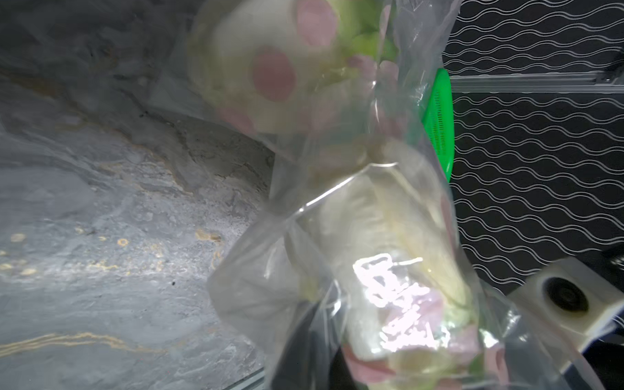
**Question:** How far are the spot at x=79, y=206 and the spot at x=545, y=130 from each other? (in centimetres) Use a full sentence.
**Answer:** The estimated distance from the spot at x=545, y=130 to the spot at x=79, y=206 is 97.1 centimetres.

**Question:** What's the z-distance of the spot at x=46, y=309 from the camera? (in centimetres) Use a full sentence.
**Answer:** The estimated depth of the spot at x=46, y=309 from the camera is 13.9 centimetres.

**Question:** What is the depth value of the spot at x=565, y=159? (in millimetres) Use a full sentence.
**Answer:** In camera coordinates, the spot at x=565, y=159 has a depth of 609 millimetres.

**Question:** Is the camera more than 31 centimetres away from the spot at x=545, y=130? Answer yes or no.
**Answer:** yes

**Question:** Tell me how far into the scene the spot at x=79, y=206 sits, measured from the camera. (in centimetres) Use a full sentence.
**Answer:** The estimated depth of the spot at x=79, y=206 from the camera is 13.8 centimetres.

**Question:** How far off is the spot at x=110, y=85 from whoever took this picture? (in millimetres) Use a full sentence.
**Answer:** The distance between the lens and the spot at x=110, y=85 is 134 millimetres.

